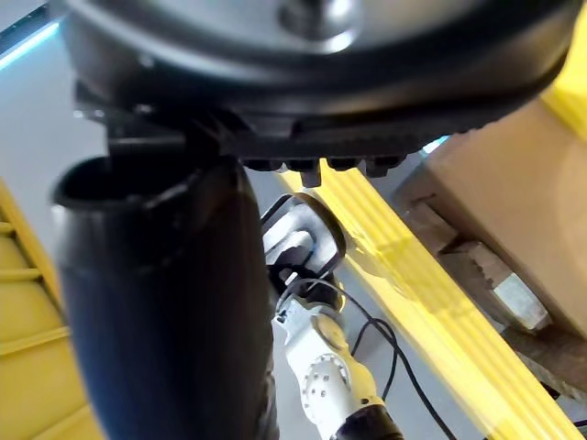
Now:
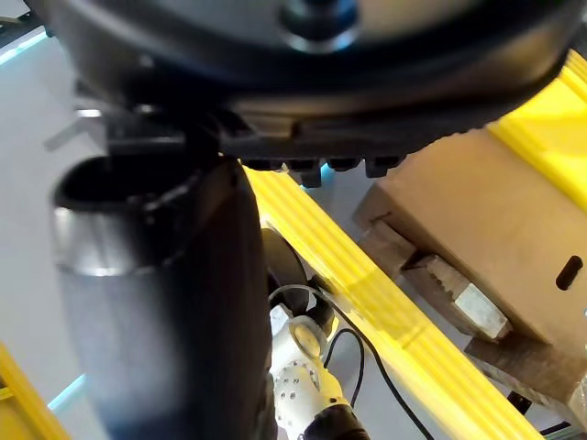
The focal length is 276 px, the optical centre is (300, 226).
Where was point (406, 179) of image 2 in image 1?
[456, 159]
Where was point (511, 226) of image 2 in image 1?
[565, 217]
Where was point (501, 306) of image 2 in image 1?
[543, 299]
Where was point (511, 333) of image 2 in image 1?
[550, 326]
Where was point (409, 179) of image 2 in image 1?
[459, 159]
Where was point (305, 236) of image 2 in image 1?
[353, 210]
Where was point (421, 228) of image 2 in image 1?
[466, 212]
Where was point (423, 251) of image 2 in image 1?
[465, 236]
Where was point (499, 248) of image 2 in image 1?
[549, 239]
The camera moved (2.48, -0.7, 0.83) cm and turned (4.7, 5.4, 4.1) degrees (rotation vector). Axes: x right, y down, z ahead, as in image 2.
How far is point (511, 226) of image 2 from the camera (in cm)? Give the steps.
In image 1: (565, 217)
Lens distortion: small
Corrected for the turn = (565, 217) rotated by (-4.7, -5.4, -4.1) degrees = (518, 223)
Parallax in x = 518 - 511 = 7 px, too small to triangulate
Estimated depth ≈ 56.5 cm
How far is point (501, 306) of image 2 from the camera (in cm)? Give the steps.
In image 1: (543, 299)
Lens distortion: small
Corrected for the turn = (543, 299) rotated by (-4.7, -5.4, -4.1) degrees = (510, 301)
Parallax in x = 510 - 501 = 9 px, too small to triangulate
Estimated depth ≈ 53.7 cm
